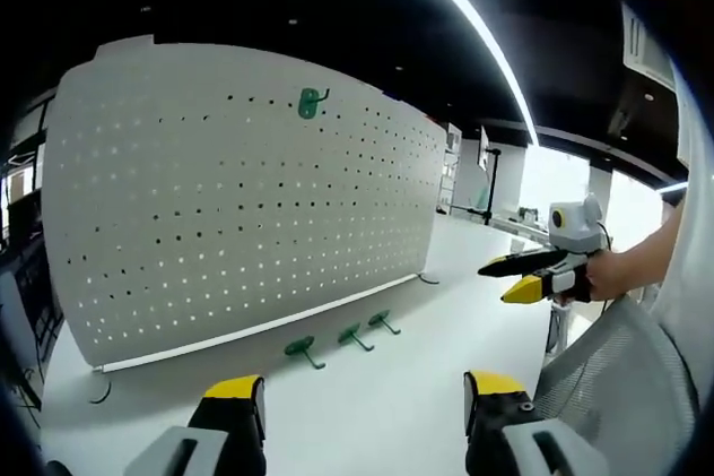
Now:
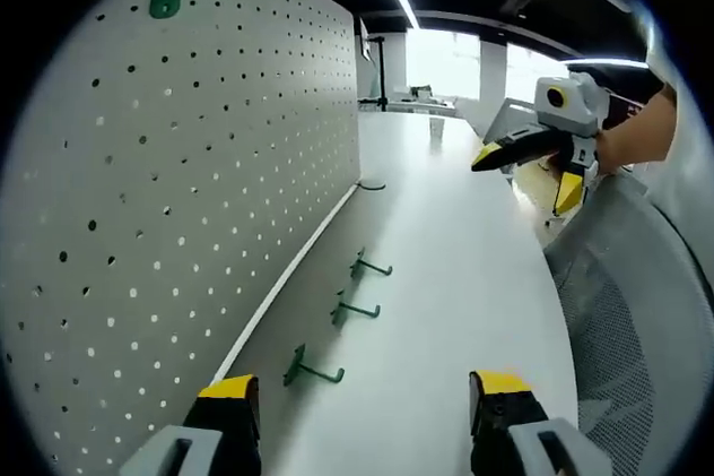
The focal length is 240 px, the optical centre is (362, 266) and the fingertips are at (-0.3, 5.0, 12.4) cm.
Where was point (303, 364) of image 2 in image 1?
[305, 350]
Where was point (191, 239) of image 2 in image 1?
[267, 248]
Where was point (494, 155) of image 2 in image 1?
[499, 265]
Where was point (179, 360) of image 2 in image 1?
[218, 305]
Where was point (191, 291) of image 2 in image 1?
[250, 275]
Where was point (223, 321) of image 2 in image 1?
[259, 306]
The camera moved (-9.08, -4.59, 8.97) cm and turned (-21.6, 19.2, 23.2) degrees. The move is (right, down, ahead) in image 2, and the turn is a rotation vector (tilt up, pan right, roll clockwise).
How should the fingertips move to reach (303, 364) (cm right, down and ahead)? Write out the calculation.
Match in image 1: (305, 350)
Lens distortion: small
Corrected for the turn = (305, 350) rotated by (21.6, -19.2, -23.2) degrees = (243, 295)
Shift in y = 295 − 364 = -69 px
Pixels from centre = 295 − 266 = 29 px
Depth = (focal length × move down − pixels from centre × move ahead) / shift = (240 × (-4.59) − 29 × 8.97) / (-69) = (-1101.6 − 260.13) / (-69) = -1361.73 / (-69) = 19.7 cm
Right of the camera ≈ -5.3 cm
Down from the camera ≈ 8.8 cm
From the fingertips = (right, down, depth) − fingertips = (-5.3, 8.8, 19.7) − (-0.3, 5.0, 12.4) = (-5.0, 3.8, 7.3) cm
Between the fingers? no
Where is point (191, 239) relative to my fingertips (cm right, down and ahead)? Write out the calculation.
Match in image 1: (267, 248)
Lens distortion: too large to triangulate
Estimated depth ≈ 14.1 cm
Right of the camera ≈ -12.4 cm
Down from the camera ≈ -2.0 cm
From the fingertips = (right, down, depth) − fingertips = (-12.4, -2.0, 14.1) − (-0.3, 5.0, 12.4) = (-12.1, -7.0, 1.7) cm
Between the fingers? no
